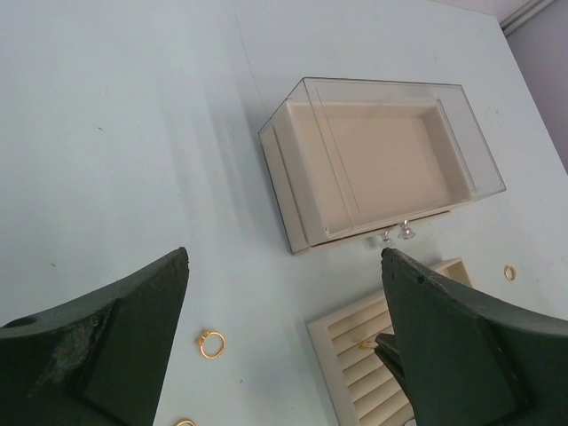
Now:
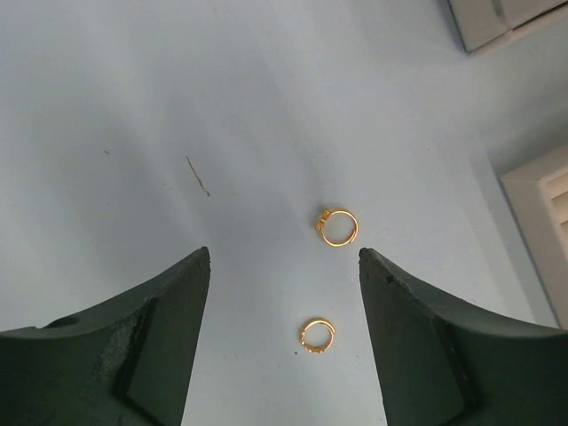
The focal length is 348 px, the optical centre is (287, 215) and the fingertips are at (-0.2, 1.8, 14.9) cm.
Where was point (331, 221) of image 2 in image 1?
[208, 339]
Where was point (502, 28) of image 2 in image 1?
[307, 245]
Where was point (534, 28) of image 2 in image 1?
[321, 248]
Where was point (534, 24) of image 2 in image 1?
[320, 246]
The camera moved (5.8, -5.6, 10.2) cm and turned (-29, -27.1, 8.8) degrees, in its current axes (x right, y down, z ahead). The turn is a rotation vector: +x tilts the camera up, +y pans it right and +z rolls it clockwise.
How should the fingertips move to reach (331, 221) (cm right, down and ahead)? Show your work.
In image 1: (208, 339)
Lens distortion: small
Without the rotation = (208, 339) rotated by (29, 27.1, -8.8) degrees = (384, 152)
Shift in y = 152 - 221 = -69 px
Pixels from centre = 152 - 215 = -63 px
Depth = (focal length * move down - pixels from centre * move ahead) / shift = (348 * (-5.6) - (-63) * 10.2) / (-69) = (-1948.8 - (-642.6)) / (-69) = -1306.2 / (-69) = 18.9 cm
Right of the camera = (x - centre x) * depth / focal length = (331 - 287) * 18.9 / 348 = 2.4 cm
Down from the camera = (y - centre y) * depth / focal length = (221 - 215) * 18.9 / 348 = 0.3 cm
From the fingertips = (right, down, depth) - fingertips = (2.4, 0.3, 18.9) - (-0.2, 1.8, 14.9) = (2.6, -1.5, 4.0) cm
Between the fingers? no
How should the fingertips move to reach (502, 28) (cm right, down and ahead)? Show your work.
In image 1: (307, 245)
Lens distortion: small
Without the rotation = (307, 245) rotated by (29, 27.1, -8.8) degrees = (497, 25)
Shift in x = 497 - 502 = -5 px, too small to triangulate
Estimated depth ~ 15.1 cm
Right of the camera ~ 9.5 cm
Down from the camera ~ -8.2 cm
From the fingertips = (right, down, depth) - fingertips = (9.5, -8.2, 15.1) - (-0.2, 1.8, 14.9) = (9.7, -10.0, 0.2) cm
Between the fingers? no
